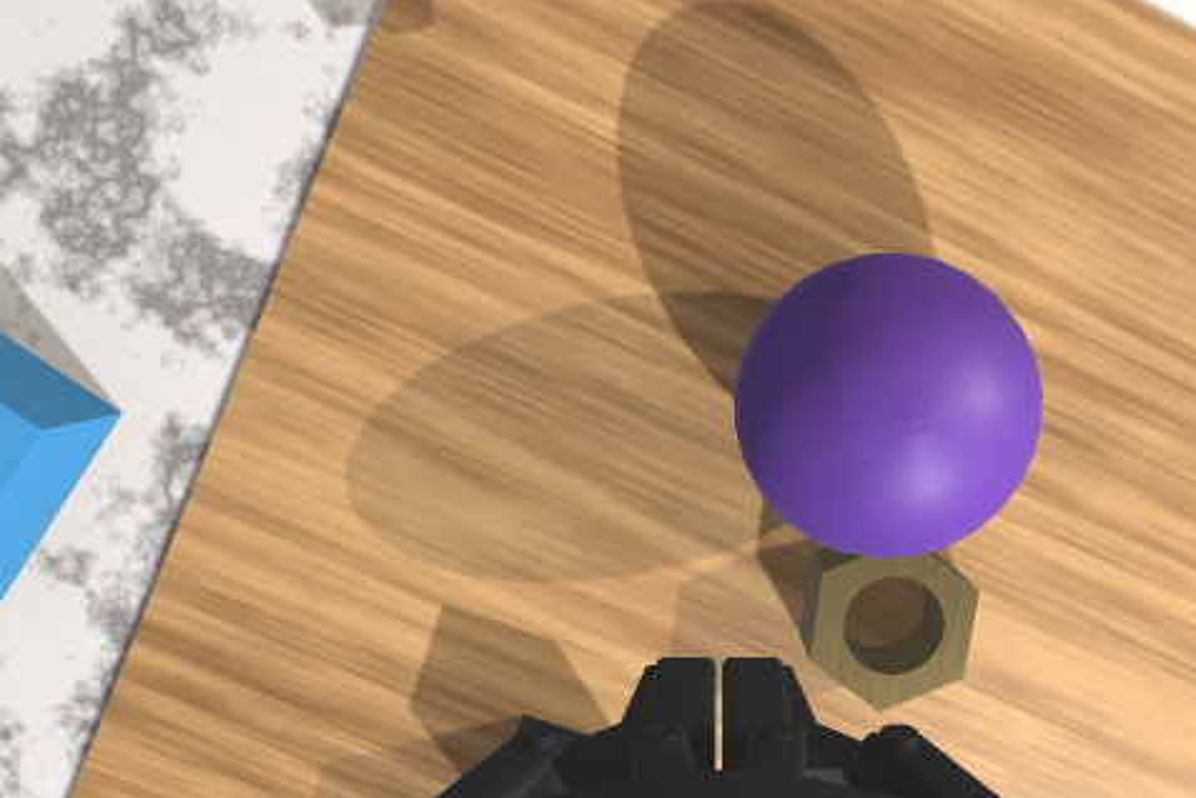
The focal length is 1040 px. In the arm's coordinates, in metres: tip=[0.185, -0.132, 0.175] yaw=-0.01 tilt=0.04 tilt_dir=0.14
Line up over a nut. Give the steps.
Nut: at (898, 661)
Spot straight below the gripper: (701, 543)
Gap right in the image ~ 0.049 m
Gap up in the image ~ -0.029 m
Image right, in the arm's axes = (cos(yaw), sin(yaw)) = (cos(-0.01), sin(-0.01)) = (1.000, -0.010)
Image up, in the arm's axes = (-sin(yaw), cos(yaw)) = (0.010, 1.000)
Move = gap right * image right + gap up * image up = 0.049 * (1.000, -0.010) + (-0.029) * (0.010, 1.000) = (0.049, -0.029) m
New position = tip + move = (0.185, -0.132) + (0.049, -0.029) = (0.234, -0.161) m
Length of the move = sqrt(0.049**2 + (-0.029)**2) = 0.057 m
Lined up already (within 0.02 m)? 0.057 >= 0.02, so no
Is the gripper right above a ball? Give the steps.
Ball: at (888, 405)
Spot straight below the gripper: (701, 543)
Gap right in the image ~ 0.034 m
Gap up in the image ~ 0.042 m
Image right, in the arm's axes = (cos(yaw), sin(yaw)) = (cos(-0.01), sin(-0.01)) = (1.000, -0.010)
Image up, in the arm's axes = (-sin(yaw), cos(yaw)) = (0.010, 1.000)
Move = gap right * image right + gap up * image up = 0.034 * (1.000, -0.010) + 0.042 * (0.010, 1.000) = (0.034, 0.042) m
New position = tip + move = (0.185, -0.132) + (0.034, 0.042) = (0.219, -0.090) m
Length of the move = sqrt(0.034**2 + 0.042**2) = 0.054 m
Lined up (within 0.02 m)? 0.054 >= 0.02, so no
